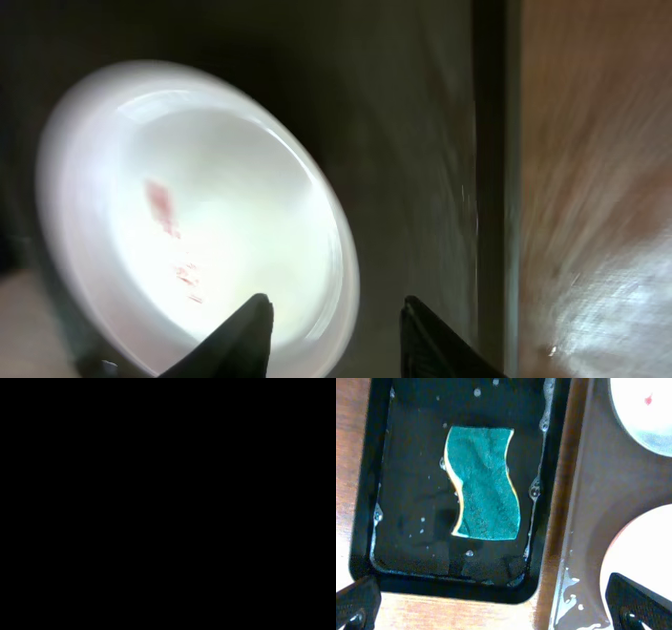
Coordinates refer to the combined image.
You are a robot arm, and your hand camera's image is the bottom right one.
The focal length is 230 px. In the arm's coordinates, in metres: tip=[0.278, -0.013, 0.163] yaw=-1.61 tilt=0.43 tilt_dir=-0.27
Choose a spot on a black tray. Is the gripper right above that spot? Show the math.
Black tray: at (409, 544)
Spot straight below the gripper: (479, 530)
Gap right in the image ≈ -0.077 m
Gap up in the image ≈ -0.017 m
Image right, in the arm's axes = (cos(yaw), sin(yaw)) = (cos(-1.61), sin(-1.61)) = (-0.039, -0.999)
Image up, in the arm's axes = (-sin(yaw), cos(yaw)) = (0.999, -0.039)
Move = gap right × image right + gap up × image up = -0.077 × (-0.039, -0.999) + (-0.017) × (0.999, -0.039) = (-0.014, 0.078) m
New position = tip + move = (0.278, -0.013) + (-0.014, 0.078) = (0.264, 0.065) m
Distance to move = √((-0.014)² + 0.078²) = 0.079 m
Lined up (within 0.02 m)? 0.079 ≥ 0.02, so no
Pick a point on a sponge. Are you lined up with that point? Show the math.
Sponge: at (482, 483)
Spot straight below the gripper: (479, 530)
Gap right in the image ≈ 0.004 m
Gap up in the image ≈ 0.052 m
Image right, in the arm's axes = (cos(yaw), sin(yaw)) = (cos(-1.61), sin(-1.61)) = (-0.039, -0.999)
Image up, in the arm's axes = (-sin(yaw), cos(yaw)) = (0.999, -0.039)
Move = gap right × image right + gap up × image up = 0.004 × (-0.039, -0.999) + 0.052 × (0.999, -0.039) = (0.052, -0.006) m
New position = tip + move = (0.278, -0.013) + (0.052, -0.006) = (0.330, -0.019) m
Distance to move = √(0.052² + (-0.006)²) = 0.052 m
Lined up (within 0.02 m)? 0.052 ≥ 0.02, so no
